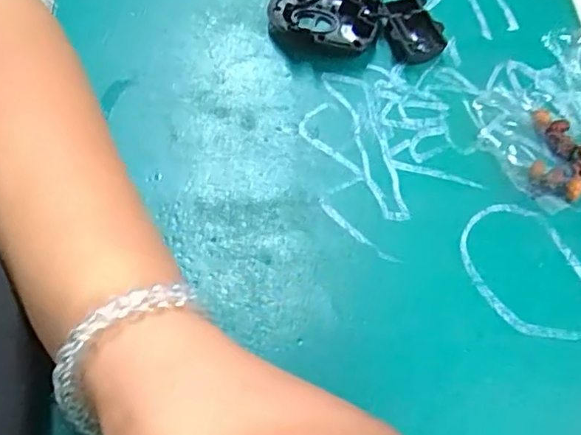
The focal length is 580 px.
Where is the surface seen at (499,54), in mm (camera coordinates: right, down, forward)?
(113, -88, 333)

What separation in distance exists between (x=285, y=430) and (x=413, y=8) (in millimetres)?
262

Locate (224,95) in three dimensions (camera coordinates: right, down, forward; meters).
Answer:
(-0.036, -0.065, 0.310)

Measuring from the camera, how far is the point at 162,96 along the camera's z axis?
31.0 cm

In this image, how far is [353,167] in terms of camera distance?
0.957 ft

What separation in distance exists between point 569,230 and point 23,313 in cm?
23.8

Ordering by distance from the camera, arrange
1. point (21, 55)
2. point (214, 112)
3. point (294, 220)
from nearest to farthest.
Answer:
point (21, 55) → point (294, 220) → point (214, 112)

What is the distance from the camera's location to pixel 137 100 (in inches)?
12.23

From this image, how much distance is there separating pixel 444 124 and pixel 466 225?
2.30 inches

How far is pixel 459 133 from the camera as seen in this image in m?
0.30

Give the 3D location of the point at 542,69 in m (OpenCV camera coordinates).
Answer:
(0.133, -0.078, 0.327)

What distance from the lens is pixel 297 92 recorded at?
0.31 metres

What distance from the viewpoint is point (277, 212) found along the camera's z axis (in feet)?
0.91

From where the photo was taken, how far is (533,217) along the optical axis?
0.28m

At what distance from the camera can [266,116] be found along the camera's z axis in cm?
30.6

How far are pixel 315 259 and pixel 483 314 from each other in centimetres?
7.6

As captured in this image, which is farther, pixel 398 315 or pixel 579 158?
pixel 579 158

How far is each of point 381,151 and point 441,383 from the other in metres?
0.12

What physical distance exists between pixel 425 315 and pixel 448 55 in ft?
0.50

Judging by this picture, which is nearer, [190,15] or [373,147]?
[373,147]

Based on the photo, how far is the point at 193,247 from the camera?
26.6cm

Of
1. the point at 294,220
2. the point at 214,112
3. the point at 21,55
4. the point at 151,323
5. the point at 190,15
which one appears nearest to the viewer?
the point at 151,323

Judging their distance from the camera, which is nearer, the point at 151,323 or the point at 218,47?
the point at 151,323
